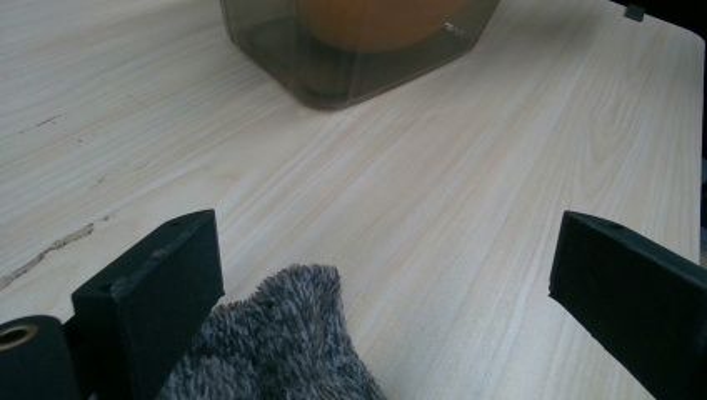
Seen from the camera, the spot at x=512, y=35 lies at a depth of 36.0 cm.
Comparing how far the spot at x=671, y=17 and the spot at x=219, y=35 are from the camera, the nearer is the spot at x=219, y=35.
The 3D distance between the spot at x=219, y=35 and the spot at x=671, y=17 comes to 54.9 cm.
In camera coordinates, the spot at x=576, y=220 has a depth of 7.5 cm.
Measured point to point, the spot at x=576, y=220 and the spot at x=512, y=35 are 35.0 cm apart.
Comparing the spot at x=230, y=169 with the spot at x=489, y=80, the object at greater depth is the spot at x=489, y=80.
